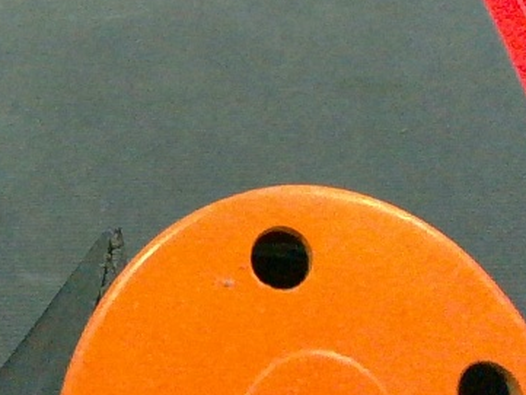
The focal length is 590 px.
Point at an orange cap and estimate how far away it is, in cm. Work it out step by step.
Pixel: (318, 341)
Edges: (89, 321), (523, 321)
Apparent size = 523 − 89 = 434 px
Physical size ≈ 4.7 cm
Distance from the camera = focal length × physical size / apparent size = 590 × 4.7 / 434 = 6.4 cm
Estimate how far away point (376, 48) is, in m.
0.389
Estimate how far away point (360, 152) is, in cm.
33.4
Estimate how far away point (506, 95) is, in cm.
36.0
